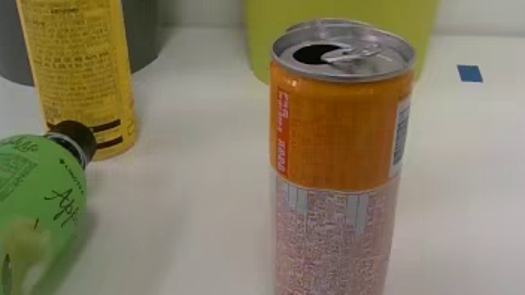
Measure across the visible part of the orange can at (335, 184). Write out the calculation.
Real size: about 4.7 cm
Edge pixels: (274, 179), (397, 189)
Size in pixels = sqrt((397 - 274)^2 + (189 - 179)^2) = 123 px
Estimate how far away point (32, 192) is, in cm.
27.6
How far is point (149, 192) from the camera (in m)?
0.372
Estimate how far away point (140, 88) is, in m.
0.510
